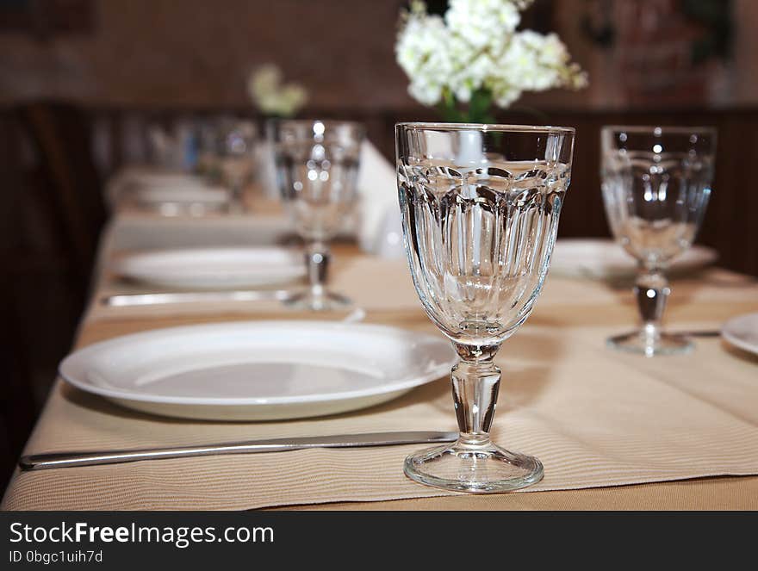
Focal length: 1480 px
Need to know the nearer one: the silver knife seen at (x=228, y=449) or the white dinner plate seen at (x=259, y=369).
The silver knife
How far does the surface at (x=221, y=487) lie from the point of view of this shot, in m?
0.696 meters
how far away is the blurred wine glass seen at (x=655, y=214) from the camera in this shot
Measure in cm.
101.5 centimeters
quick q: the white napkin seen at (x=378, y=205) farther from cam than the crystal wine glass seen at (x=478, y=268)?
Yep
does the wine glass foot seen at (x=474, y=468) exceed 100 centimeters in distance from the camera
Nope
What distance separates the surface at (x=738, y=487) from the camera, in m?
0.711 meters
